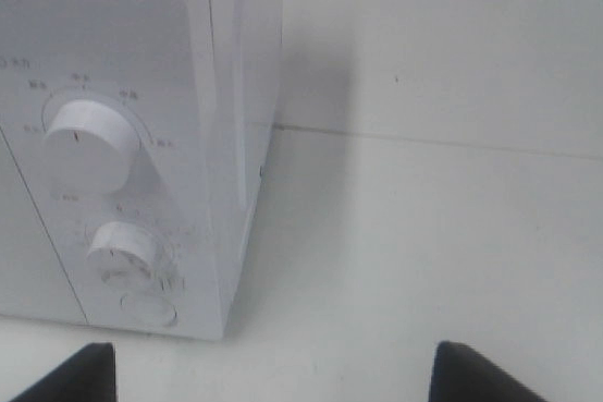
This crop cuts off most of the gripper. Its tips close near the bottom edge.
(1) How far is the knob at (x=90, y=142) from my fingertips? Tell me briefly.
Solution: Approximately 14.8 cm.
